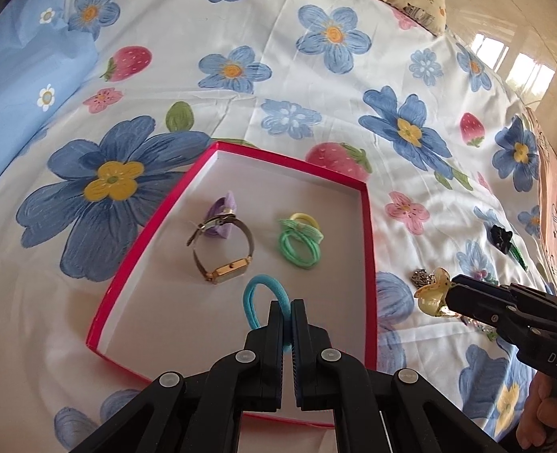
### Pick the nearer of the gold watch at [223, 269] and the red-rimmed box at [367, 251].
The gold watch.

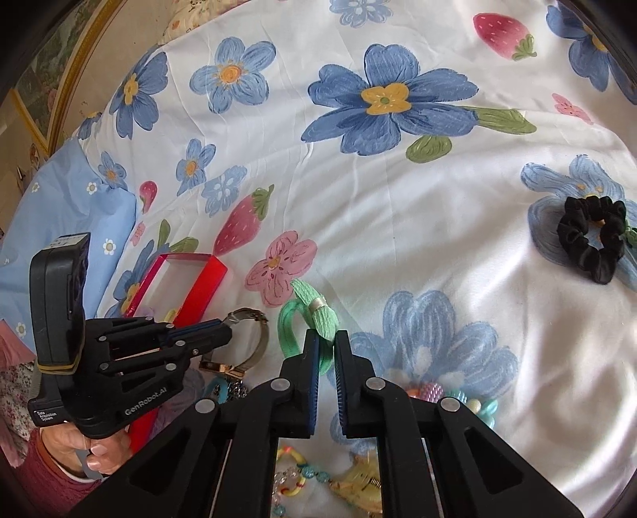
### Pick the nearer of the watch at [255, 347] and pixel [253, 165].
The watch at [255, 347].

